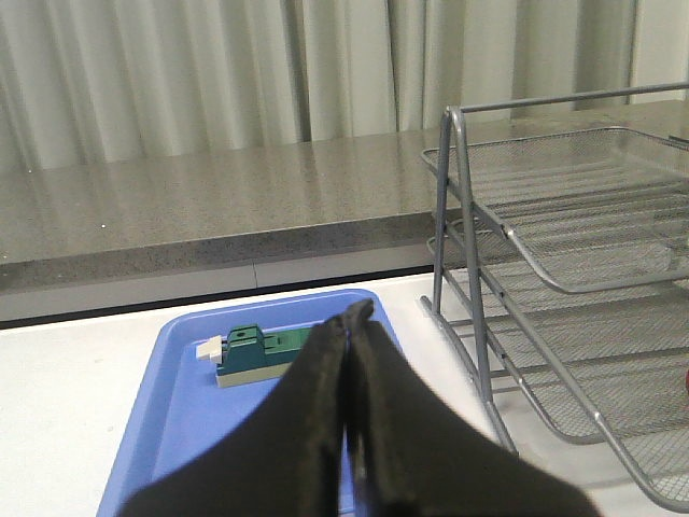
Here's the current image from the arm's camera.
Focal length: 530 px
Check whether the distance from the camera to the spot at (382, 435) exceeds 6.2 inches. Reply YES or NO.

NO

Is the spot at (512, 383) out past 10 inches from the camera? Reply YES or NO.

YES

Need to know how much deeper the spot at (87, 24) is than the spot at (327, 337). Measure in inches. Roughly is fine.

40 inches

